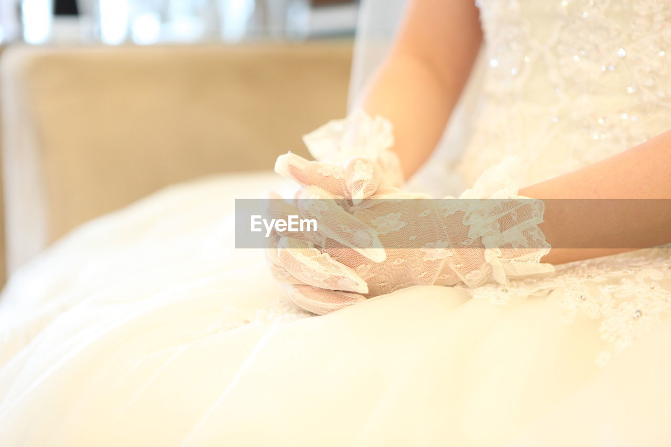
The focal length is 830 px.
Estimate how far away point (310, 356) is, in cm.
50.6
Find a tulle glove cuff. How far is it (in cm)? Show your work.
Position in the image: (502, 228)
Edge pixels: (498, 165), (506, 283)
Span in pixels = √((506 - 498)² + (283 - 165)²) = 118 px
Actual span ≈ 7.9 cm
Depth = focal length × actual span / span in pixels = 830 × 7.9 / 118 = 55.6 cm
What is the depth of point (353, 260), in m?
0.552
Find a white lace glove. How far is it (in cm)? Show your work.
Position in the image: (405, 244)
Edge pixels: (272, 252), (542, 234)
Span in pixels = √((542 - 272)² + (252 - 234)²) = 271 px
Actual span ≈ 18.1 cm
Depth = focal length × actual span / span in pixels = 830 × 18.1 / 271 = 55.4 cm
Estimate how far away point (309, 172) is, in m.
0.556
